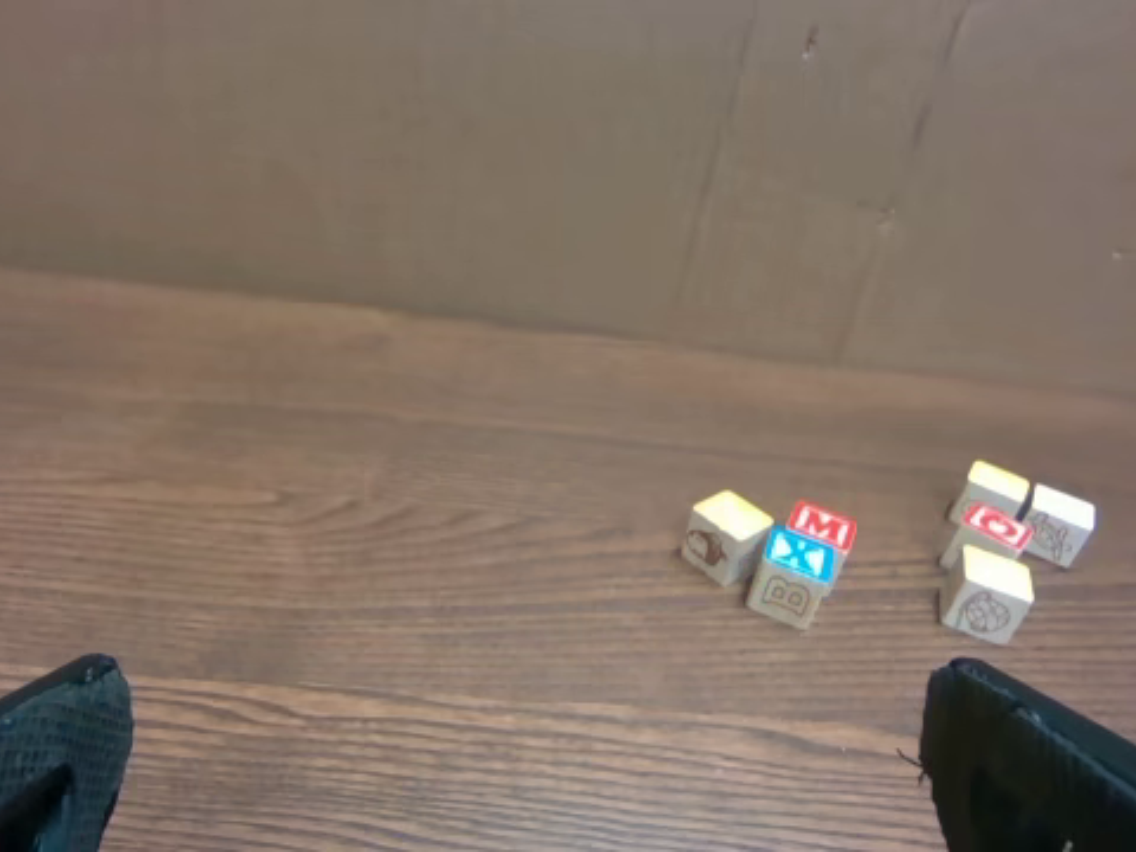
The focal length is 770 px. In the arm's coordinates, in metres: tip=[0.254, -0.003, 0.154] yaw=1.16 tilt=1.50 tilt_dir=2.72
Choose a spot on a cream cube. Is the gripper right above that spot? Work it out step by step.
Cream cube: pixel (730, 538)
Where the gripper would land: below the image
Error right in the image ≈ 0.121 m
Error up in the image ≈ 0.221 m
Image right, in the arm's axes = (cos(yaw), sin(yaw)) = (cos(1.16), sin(1.16)) = (0.399, 0.917)
Image up, in the arm's axes = (-sin(yaw), cos(yaw)) = (-0.917, 0.399)
Move = error right × image right + error up × image up = 0.121 × (0.399, 0.917) + 0.221 × (-0.917, 0.399) = (-0.154, 0.199) m
New position = tip + move = (0.254, -0.003) + (-0.154, 0.199) = (0.100, 0.196) m
Length of the move = √((-0.154)² + 0.199²) = 0.252 m
Lined up (within 0.02 m)? 0.252 ≥ 0.02, so no
